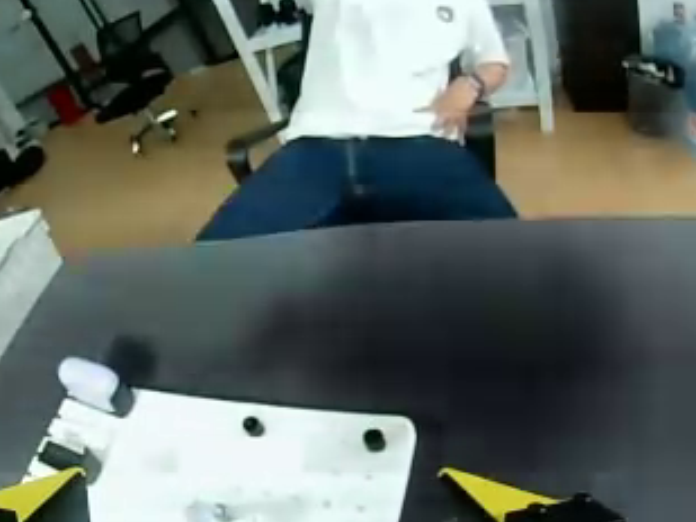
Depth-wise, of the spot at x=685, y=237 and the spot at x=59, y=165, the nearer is the spot at x=685, y=237.
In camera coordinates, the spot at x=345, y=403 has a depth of 0.30 m.
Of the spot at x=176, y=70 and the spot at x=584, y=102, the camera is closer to the spot at x=584, y=102.
